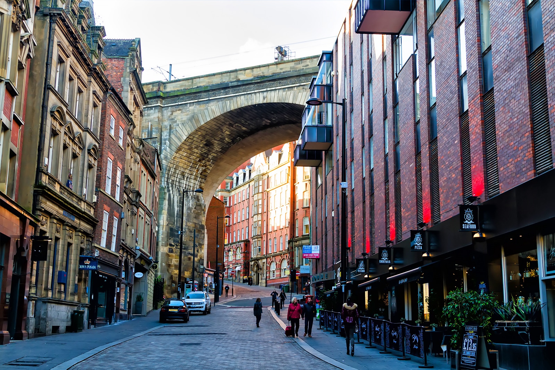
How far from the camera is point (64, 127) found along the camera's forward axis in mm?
26203

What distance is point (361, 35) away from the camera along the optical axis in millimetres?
34312

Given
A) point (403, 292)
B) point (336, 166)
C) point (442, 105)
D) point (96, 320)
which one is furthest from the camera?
point (336, 166)

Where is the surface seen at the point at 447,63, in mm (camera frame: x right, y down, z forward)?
(5415, -3862, 20031)

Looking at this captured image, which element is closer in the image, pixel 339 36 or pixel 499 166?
pixel 499 166

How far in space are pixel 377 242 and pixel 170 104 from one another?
118 ft

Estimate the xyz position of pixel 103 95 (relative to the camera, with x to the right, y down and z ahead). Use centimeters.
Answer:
(-880, -453, 3197)

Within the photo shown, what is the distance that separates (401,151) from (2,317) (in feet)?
50.9

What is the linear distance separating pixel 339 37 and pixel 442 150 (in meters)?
23.9

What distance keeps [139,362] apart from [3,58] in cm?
1031

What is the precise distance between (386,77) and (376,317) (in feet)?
35.4

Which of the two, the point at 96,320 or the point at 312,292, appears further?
the point at 312,292

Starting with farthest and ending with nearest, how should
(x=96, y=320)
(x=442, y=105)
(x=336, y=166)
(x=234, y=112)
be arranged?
(x=234, y=112)
(x=336, y=166)
(x=96, y=320)
(x=442, y=105)

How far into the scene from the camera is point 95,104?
31109 mm

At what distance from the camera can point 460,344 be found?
13.6 meters

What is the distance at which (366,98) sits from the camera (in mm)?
32375

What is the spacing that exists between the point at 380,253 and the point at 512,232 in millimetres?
11785

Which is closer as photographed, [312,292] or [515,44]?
[515,44]

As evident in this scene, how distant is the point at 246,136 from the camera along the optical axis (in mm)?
62062

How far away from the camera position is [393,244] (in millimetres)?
26250

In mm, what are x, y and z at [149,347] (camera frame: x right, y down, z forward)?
(-3902, 4971, 19250)

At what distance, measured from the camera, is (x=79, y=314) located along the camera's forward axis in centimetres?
2673

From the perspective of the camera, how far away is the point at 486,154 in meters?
16.8
